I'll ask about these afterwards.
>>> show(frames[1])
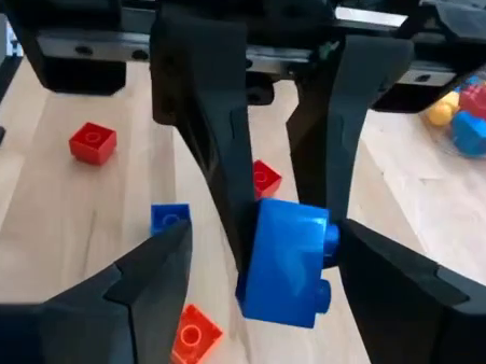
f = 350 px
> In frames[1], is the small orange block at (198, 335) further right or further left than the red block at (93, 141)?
Right.
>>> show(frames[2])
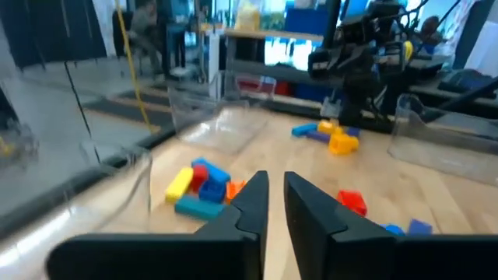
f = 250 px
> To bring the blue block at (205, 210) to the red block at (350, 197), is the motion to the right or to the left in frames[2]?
Right.
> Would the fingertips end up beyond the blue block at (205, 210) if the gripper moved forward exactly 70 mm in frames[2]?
No.
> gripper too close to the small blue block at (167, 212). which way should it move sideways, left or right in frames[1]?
Right.
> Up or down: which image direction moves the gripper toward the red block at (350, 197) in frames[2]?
Down.
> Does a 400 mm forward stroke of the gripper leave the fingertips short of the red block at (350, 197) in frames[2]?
No.
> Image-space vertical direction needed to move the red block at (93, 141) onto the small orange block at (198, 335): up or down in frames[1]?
Down.
